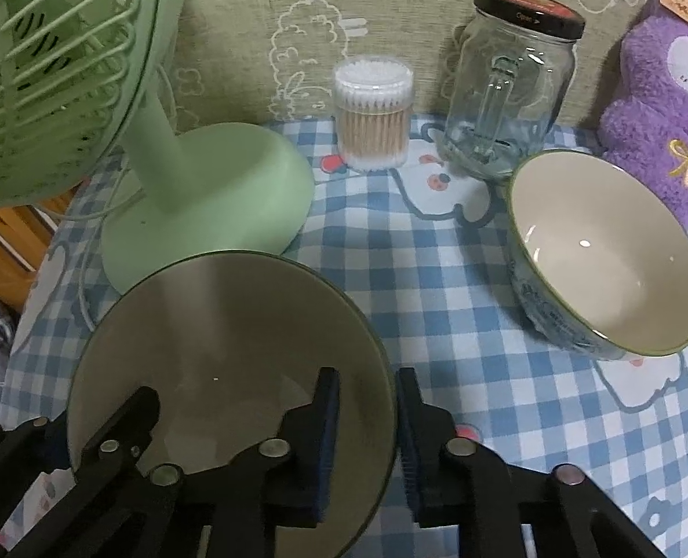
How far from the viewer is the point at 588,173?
16.8 cm

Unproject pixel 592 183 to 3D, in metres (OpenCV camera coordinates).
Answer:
(0.146, -0.059, 0.169)

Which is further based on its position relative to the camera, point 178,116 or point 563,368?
point 178,116

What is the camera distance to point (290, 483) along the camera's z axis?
6.8 cm

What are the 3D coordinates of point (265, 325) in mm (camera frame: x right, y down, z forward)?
(-34, 19, 149)

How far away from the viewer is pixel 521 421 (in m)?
0.16

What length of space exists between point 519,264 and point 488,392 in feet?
0.23

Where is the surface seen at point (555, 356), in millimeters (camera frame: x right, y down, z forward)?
(121, 44, 175)

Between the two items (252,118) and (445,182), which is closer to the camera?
(445,182)

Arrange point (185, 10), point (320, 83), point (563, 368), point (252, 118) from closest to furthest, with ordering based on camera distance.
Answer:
point (563, 368) → point (185, 10) → point (320, 83) → point (252, 118)

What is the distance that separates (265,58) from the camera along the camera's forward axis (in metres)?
0.25

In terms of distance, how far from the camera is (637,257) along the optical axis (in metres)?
0.16

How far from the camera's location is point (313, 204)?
0.24m

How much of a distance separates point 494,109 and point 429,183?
7.7 centimetres

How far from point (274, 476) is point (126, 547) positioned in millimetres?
38

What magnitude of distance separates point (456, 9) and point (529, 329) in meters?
0.24

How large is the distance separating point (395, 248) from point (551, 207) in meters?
0.10

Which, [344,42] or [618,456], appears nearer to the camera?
[618,456]

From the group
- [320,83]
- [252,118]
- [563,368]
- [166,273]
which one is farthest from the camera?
[252,118]

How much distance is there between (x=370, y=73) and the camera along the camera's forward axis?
0.684ft

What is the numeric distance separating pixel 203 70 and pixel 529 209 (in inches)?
10.68

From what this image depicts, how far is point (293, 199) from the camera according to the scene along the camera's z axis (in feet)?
0.76

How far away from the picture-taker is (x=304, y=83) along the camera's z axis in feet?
0.88
